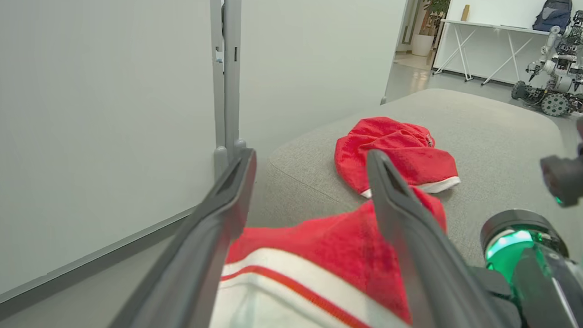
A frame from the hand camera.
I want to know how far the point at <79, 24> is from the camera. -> Close to 48.9 cm.
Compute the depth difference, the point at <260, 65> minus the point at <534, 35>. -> Just about -217.5 cm.
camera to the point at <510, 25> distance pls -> About 311.8 cm from the camera.
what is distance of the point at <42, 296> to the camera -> Depth: 61.9 cm.
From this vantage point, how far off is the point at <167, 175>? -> About 73.5 cm.
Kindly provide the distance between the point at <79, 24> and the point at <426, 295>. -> 65.3 cm
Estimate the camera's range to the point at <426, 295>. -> The depth is 6.1 cm.
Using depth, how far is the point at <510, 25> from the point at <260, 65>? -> I'd say 383.2 cm.
